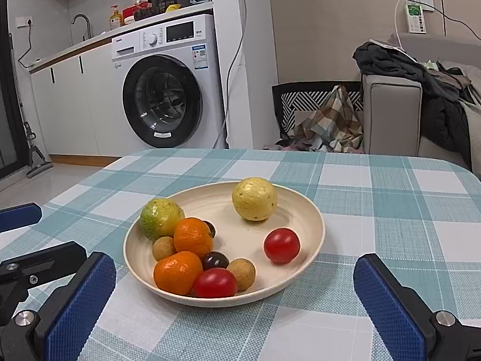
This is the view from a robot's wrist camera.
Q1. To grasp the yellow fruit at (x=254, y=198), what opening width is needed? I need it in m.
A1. That'd be about 0.047 metres.

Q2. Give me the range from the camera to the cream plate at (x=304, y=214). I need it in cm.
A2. Around 30.2 centimetres.

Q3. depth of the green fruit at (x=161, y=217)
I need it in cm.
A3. It's about 27.0 centimetres away.

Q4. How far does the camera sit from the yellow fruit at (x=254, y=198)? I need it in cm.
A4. The yellow fruit at (x=254, y=198) sits about 29.7 centimetres away.

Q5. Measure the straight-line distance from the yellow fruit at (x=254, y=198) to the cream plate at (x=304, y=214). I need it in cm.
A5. That's roughly 5.7 centimetres.

